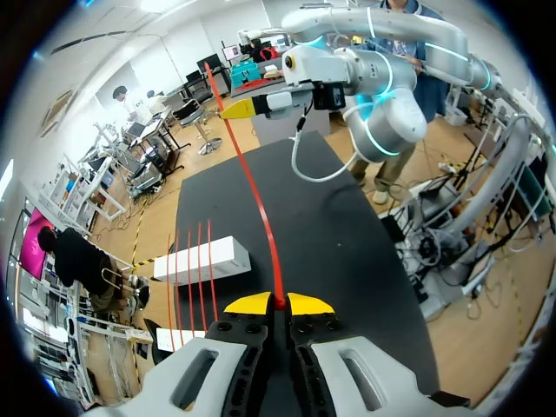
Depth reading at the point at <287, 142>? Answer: 768 millimetres
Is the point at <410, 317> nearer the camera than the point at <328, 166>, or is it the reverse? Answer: the point at <410, 317>
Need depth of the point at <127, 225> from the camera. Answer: 2027 millimetres
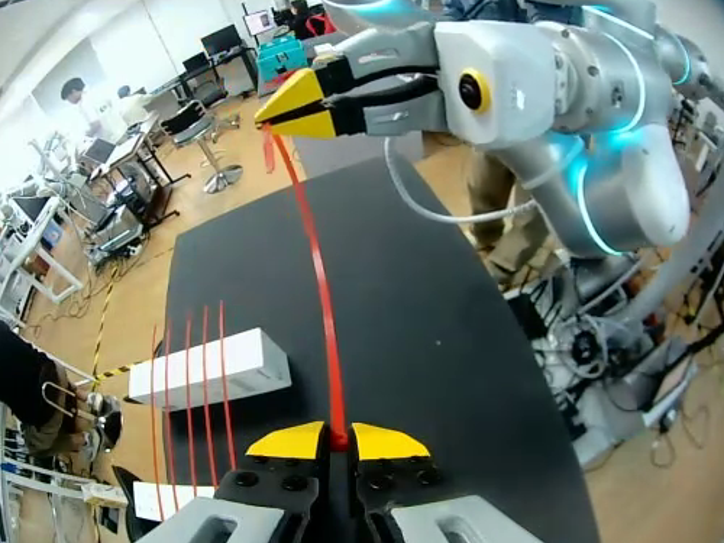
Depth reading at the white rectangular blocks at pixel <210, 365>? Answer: 399 millimetres
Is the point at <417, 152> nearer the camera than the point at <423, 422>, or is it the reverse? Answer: the point at <423, 422>
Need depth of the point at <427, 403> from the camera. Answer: 426 millimetres
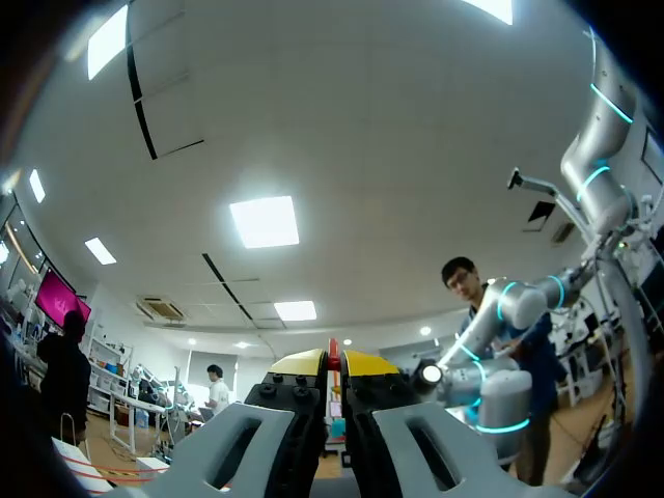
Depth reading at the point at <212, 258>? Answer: 2295 millimetres
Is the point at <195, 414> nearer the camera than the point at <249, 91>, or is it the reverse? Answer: the point at <249, 91>
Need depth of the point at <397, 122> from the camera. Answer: 1351 millimetres
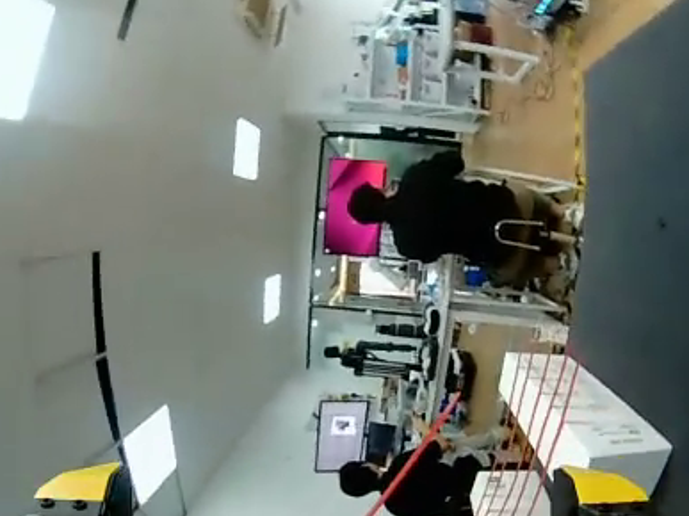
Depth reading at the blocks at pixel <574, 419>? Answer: 295 millimetres
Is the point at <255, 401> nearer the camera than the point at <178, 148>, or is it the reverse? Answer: the point at <178, 148>
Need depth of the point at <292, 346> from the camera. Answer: 6061 millimetres
